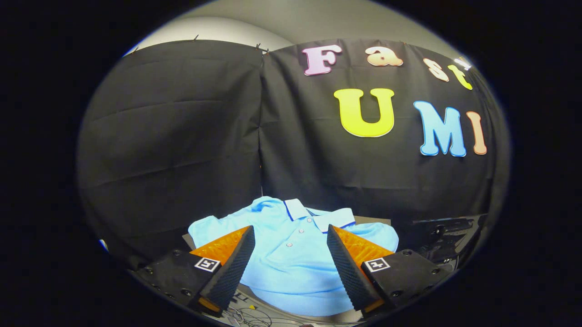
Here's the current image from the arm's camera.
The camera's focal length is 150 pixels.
1. What's the depth of the spot at pixel (x=220, y=133) in this frame? Report lengths in mm.
approx. 705 millimeters
2. Looking at this photo, what's the depth of the spot at pixel (x=273, y=80)? Report lengths in mm.
approx. 792 millimeters
3. How far from the camera would you say the spot at pixel (x=232, y=119) is? Report lengths in mm.
approx. 741 millimeters
4. Say how far the spot at pixel (x=212, y=189) is from the spot at pixel (x=173, y=153). Report lengths in mm.
approx. 300 millimeters
5. Camera-to-spot at pixel (x=276, y=188) range? Report lengths in mm.
approx. 898 millimeters
